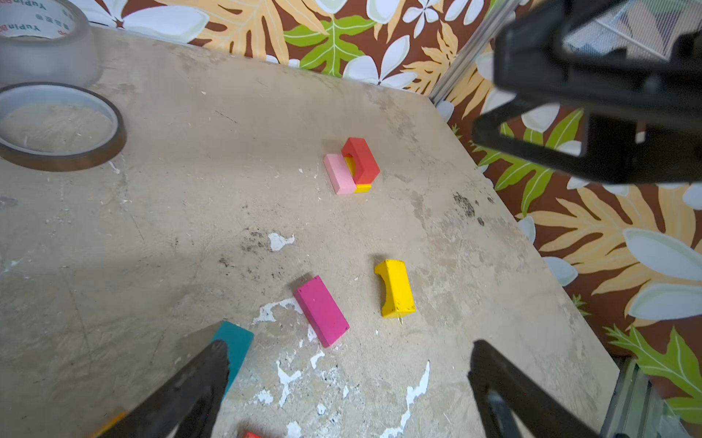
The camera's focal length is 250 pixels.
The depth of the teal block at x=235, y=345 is 19.9 centimeters.
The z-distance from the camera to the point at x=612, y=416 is 38.4 centimeters.
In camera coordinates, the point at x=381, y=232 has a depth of 35.7 centimeters.
